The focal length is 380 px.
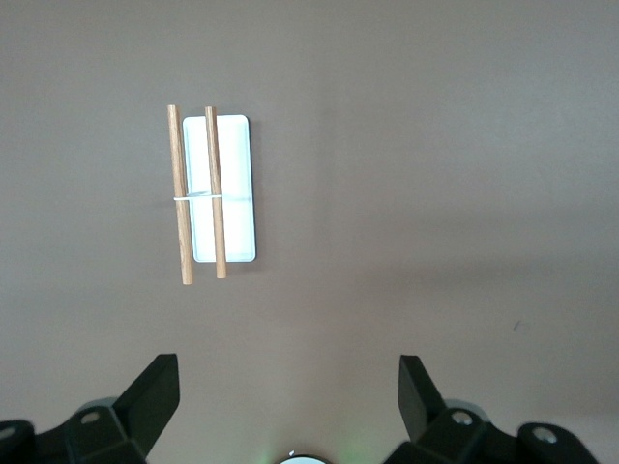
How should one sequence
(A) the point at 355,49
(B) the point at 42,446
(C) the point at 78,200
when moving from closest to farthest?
(B) the point at 42,446 → (A) the point at 355,49 → (C) the point at 78,200

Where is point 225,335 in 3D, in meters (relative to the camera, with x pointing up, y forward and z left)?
(-0.177, 0.664, 0.154)

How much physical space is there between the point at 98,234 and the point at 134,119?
0.207m

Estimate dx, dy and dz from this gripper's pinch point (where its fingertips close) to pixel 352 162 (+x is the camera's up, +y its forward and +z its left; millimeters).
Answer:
(181, 443, -75)

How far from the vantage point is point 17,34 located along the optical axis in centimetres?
59.7

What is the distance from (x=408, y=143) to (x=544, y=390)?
0.496 metres

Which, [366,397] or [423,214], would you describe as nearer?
[423,214]

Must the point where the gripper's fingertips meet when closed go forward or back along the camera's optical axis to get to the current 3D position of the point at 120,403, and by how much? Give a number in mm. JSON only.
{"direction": "back", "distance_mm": 48}

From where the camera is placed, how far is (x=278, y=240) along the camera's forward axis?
63.2cm

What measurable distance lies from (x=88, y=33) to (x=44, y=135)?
18.2 cm

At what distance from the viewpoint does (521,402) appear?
0.662 metres

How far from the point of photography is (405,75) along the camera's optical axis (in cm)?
58.3

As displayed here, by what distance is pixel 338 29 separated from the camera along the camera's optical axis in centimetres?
57.6

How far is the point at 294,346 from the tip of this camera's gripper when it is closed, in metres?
0.516

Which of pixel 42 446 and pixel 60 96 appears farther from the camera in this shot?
pixel 60 96

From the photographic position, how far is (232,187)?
617mm

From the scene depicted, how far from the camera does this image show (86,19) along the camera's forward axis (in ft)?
1.932

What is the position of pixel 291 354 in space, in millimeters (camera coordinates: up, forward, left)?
(-210, 664, 37)

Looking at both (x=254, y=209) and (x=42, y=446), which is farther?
(x=254, y=209)

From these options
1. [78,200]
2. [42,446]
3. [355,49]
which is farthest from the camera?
[78,200]

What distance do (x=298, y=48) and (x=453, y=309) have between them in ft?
1.634

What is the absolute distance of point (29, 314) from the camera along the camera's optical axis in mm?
672

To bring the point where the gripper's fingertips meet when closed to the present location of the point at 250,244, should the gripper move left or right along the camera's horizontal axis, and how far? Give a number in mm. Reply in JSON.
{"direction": "left", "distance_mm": 95}

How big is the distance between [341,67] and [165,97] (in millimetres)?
286

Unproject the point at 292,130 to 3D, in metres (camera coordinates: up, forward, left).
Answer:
(0.171, 0.603, 0.032)

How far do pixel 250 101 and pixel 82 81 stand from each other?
0.278 m

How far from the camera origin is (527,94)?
1.903 feet
